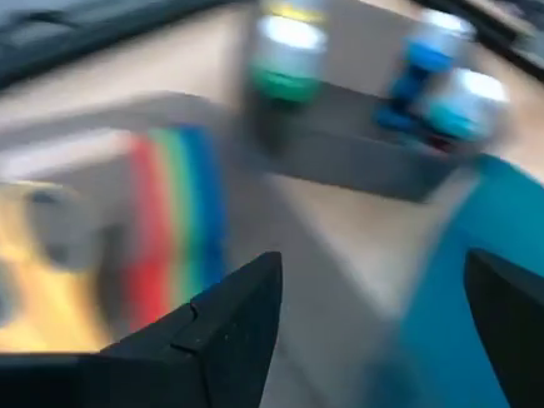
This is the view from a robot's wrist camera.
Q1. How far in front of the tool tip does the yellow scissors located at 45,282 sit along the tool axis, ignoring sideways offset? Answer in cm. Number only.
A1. 3.7

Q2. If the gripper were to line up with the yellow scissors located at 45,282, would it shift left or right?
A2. left

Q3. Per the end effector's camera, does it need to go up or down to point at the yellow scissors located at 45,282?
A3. down

